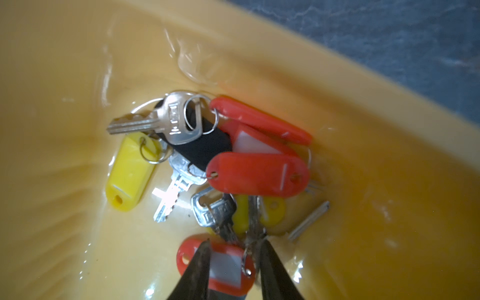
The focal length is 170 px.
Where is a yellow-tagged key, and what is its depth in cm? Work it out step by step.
Pixel: (130, 173)
Edges: (113, 207), (147, 136)
Apparent size = √((147 - 113)² + (207 - 136)²) = 79 px
Physical size ≈ 4.7 cm
Depth = focal length · physical size / apparent size = 170 · 4.7 / 79 = 10.1 cm
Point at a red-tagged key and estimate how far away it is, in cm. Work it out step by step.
Pixel: (260, 174)
Edges: (206, 173), (309, 176)
Apparent size = √((309 - 206)² + (176 - 173)²) = 103 px
Physical size ≈ 5.1 cm
Depth = focal length · physical size / apparent size = 170 · 5.1 / 103 = 8.4 cm
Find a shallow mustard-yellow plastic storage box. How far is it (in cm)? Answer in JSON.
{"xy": [92, 57], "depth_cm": 6.9}
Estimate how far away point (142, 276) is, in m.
0.114
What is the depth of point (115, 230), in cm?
10.9
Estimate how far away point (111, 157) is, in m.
0.101
